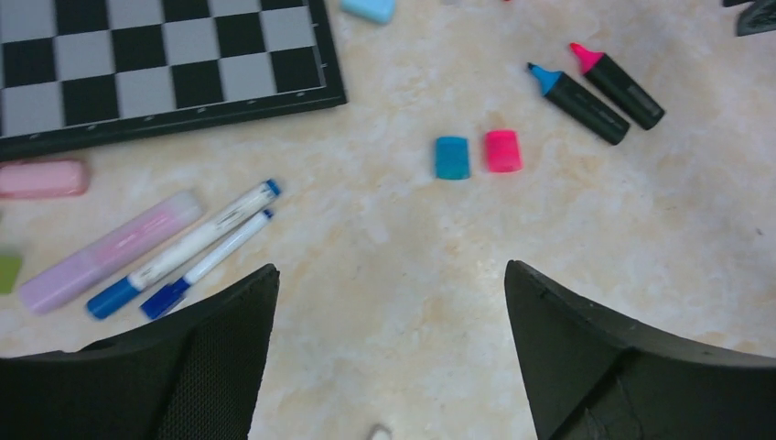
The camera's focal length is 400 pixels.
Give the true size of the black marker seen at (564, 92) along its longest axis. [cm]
Best guess, 9.7cm.
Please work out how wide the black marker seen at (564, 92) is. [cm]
2.4cm, roughly.
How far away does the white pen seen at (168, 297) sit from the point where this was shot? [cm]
Depth: 25.9cm.
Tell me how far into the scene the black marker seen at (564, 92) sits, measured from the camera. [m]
Estimated at 0.320m.
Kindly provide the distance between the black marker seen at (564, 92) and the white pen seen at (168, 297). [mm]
Approximately 332mm.
